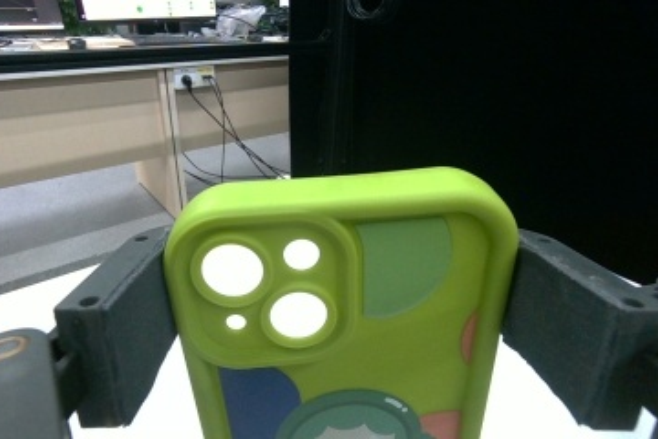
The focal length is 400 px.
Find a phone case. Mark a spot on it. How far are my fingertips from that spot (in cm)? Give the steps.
Where the fingertips would meet: at (336, 246), depth: about 11.4 cm
Phone case: at (339, 273), depth: about 8.6 cm
Ahead = object depth - fingertip depth = 8.6 - 11.4 = -2.8 cm
Right of the fingertips: about -0.2 cm
Down from the fingertips: about 0.4 cm
Total distance = sqrt(ahead^2 + right^2 + down^2) = sqrt((-2.8)^2 + (-0.2)^2 + 0.4^2) = 2.8 cm
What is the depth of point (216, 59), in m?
1.151
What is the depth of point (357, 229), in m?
0.083
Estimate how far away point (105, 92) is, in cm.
143.9
